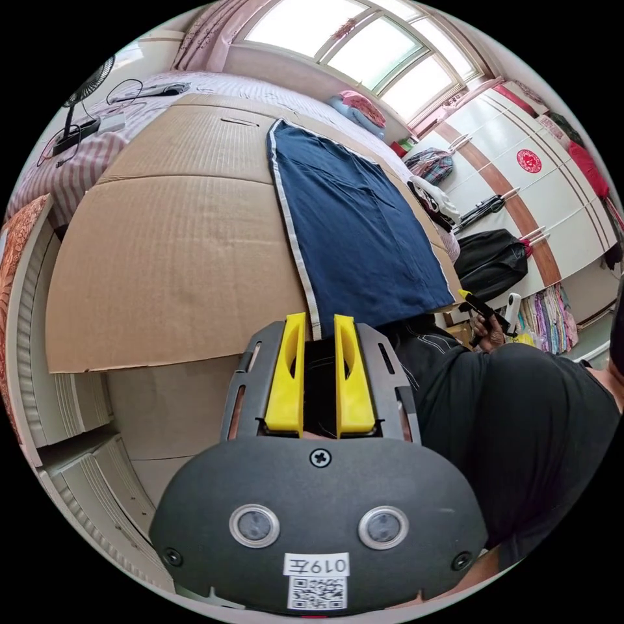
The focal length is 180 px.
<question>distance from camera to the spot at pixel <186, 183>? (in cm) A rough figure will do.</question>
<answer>23 cm.</answer>
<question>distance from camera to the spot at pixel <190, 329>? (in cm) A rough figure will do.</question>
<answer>19 cm.</answer>
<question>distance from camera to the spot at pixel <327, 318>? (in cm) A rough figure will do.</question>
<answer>29 cm.</answer>
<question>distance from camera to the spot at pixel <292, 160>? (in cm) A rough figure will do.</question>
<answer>40 cm.</answer>
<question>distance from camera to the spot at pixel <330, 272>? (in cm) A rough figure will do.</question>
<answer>33 cm.</answer>
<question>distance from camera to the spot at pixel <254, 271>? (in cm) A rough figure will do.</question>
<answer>25 cm.</answer>
